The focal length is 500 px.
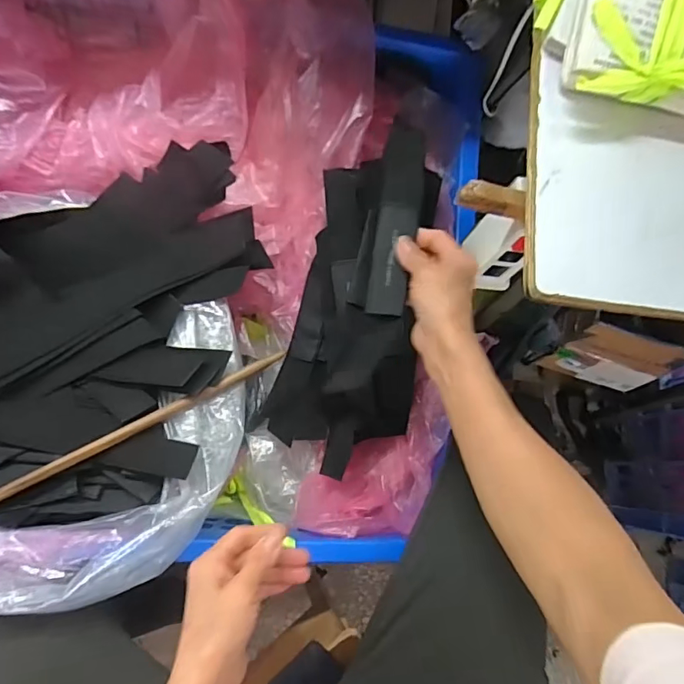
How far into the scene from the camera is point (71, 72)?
0.587 metres

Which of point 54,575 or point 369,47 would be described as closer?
point 54,575

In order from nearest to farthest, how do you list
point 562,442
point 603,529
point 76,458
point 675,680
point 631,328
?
point 675,680
point 603,529
point 76,458
point 631,328
point 562,442

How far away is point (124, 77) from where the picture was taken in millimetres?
600

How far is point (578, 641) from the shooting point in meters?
0.280

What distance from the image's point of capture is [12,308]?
0.495 meters

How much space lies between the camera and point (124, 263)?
0.540m

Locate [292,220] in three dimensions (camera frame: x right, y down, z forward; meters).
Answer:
(-0.063, -0.142, 0.635)

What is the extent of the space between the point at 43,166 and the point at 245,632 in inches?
22.19

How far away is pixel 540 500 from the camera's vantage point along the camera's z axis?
1.079 ft

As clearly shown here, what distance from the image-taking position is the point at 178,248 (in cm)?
55.3

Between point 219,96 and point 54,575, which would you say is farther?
point 219,96

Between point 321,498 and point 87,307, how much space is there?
335 mm

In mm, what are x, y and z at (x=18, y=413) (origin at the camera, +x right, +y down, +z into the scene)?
(-329, 75, 487)

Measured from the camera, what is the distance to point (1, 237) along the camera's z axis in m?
0.508

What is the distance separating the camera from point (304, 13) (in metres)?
0.558

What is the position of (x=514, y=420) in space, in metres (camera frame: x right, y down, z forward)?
(0.127, 0.061, 0.369)

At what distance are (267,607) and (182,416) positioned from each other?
0.548m

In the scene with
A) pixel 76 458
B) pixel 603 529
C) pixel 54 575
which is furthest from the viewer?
pixel 76 458

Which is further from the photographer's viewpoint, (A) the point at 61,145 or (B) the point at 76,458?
(A) the point at 61,145

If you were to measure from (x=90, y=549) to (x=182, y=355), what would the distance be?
0.214m

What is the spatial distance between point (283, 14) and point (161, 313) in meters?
0.335

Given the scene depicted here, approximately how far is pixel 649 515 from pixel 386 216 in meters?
0.756
